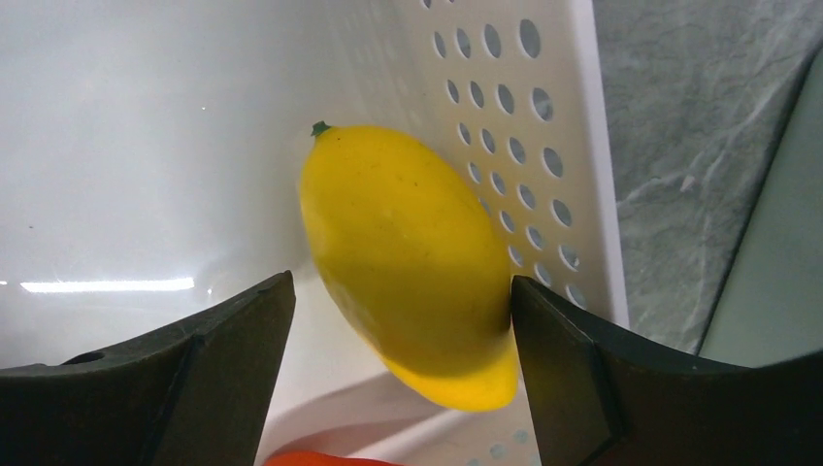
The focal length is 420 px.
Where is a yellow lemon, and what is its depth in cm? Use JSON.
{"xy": [412, 262], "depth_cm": 11.6}
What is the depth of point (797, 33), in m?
0.214
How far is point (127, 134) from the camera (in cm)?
12.9
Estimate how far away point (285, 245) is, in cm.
15.9
